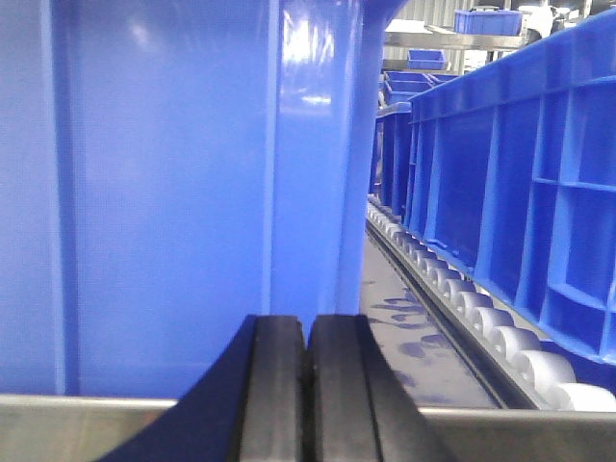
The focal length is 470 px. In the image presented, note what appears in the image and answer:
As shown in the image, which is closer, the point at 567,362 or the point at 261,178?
the point at 261,178

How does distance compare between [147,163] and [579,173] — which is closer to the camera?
[147,163]

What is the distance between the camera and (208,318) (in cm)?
19.8

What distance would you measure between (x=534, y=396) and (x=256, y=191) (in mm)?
196

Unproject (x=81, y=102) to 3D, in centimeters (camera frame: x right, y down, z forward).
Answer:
(-7.7, -3.9, 17.3)

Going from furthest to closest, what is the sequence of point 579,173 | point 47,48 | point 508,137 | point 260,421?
point 508,137, point 579,173, point 47,48, point 260,421

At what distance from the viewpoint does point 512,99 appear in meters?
0.316

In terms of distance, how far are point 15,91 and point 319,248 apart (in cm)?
12.7

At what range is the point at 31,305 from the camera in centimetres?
18.8

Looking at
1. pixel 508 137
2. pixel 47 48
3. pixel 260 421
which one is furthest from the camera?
pixel 508 137

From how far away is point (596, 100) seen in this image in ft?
0.755

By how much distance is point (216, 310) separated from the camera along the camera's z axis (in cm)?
19.8

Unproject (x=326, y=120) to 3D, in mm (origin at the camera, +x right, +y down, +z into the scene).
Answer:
(12, -35, 185)

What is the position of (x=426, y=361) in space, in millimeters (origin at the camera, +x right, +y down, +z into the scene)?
(74, 86, 273)

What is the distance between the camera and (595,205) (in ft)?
0.758

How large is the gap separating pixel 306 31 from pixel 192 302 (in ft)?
0.381

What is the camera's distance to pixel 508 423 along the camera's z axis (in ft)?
0.653

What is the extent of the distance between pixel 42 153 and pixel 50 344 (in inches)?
3.02

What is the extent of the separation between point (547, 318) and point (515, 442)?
0.089 meters

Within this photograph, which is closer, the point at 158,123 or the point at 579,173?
the point at 158,123

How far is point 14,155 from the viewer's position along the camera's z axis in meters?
0.175

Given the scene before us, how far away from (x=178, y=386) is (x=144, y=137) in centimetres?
10.7

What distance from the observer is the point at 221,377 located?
8.3 centimetres
